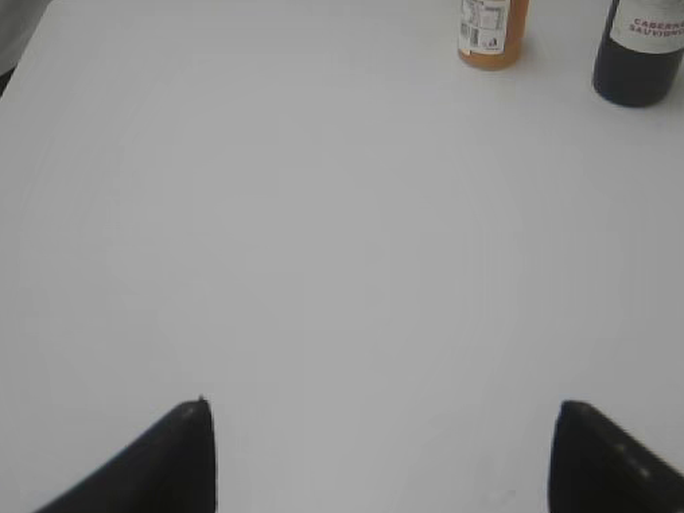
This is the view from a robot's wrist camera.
the white label at (659, 7) forward separation from fingertips along the gripper's pointing direction = 13.5 in.
L/R of the white label at (659, 7) w.r.t. gripper = Right.
